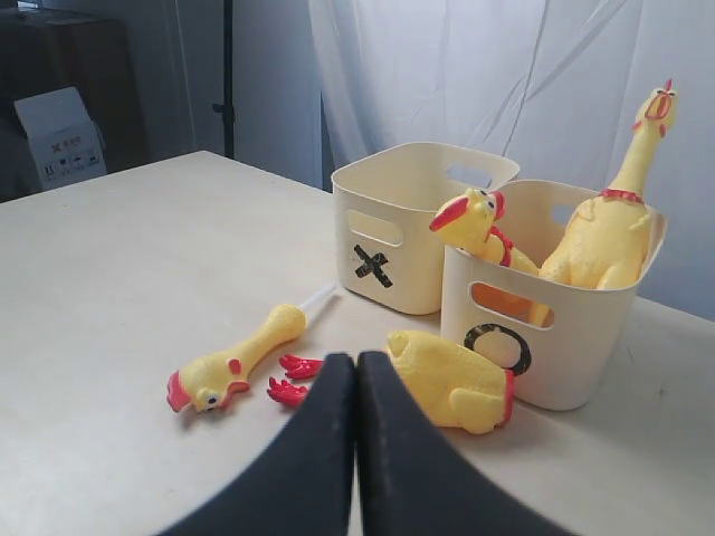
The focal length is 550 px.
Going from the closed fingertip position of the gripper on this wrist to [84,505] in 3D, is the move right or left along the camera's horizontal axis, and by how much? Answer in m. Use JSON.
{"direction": "left", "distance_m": 0.210}

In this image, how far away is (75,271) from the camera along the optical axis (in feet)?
2.417

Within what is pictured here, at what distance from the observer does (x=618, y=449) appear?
1.617 ft

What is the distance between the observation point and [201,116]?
5.607ft

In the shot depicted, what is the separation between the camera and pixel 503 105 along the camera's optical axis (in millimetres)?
908

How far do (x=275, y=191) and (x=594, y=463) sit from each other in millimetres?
700

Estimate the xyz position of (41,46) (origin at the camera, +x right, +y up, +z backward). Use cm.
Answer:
(-90.7, 57.2, -160.5)

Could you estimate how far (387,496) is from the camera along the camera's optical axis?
6.7 centimetres

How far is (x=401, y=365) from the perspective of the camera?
0.486 meters

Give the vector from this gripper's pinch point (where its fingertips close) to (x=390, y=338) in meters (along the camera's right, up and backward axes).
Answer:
(0.030, -0.053, -0.380)

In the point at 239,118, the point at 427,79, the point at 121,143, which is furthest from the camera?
the point at 121,143

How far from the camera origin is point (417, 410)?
0.089 metres

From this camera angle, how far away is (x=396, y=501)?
65 millimetres

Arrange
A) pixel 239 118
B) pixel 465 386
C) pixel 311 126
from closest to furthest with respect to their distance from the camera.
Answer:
1. pixel 465 386
2. pixel 311 126
3. pixel 239 118

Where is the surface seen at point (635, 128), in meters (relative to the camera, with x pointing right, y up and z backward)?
(0.304, 0.126, -0.604)

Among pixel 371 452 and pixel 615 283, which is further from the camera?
pixel 615 283

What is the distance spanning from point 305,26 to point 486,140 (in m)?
0.574

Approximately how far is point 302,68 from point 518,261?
0.957m

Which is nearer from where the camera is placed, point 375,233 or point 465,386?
point 465,386

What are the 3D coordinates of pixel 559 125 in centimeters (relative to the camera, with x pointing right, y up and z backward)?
(31.6, 18.4, -85.9)

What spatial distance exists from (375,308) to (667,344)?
0.336m

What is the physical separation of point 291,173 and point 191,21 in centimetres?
51.9

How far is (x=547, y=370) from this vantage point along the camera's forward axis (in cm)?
50.7

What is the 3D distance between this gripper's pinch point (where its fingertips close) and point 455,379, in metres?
0.392

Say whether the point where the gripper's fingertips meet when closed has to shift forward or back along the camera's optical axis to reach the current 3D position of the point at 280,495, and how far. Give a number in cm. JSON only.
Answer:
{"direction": "back", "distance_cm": 5.3}

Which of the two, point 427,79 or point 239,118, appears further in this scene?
point 239,118

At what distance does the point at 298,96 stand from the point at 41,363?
0.969 m
